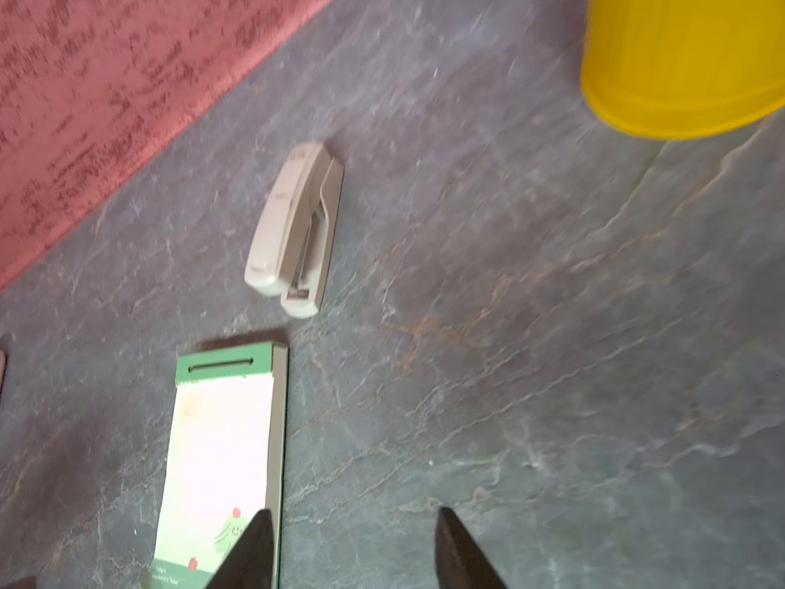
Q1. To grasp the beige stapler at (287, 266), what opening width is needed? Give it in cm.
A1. Around 5.0 cm across.

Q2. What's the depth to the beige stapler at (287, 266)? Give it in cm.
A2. About 21.6 cm.

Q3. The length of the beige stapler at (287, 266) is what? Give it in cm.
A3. That's around 10.0 cm.

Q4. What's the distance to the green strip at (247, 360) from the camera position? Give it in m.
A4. Roughly 0.243 m.

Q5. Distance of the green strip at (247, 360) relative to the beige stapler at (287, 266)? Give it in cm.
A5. Close to 6.8 cm.

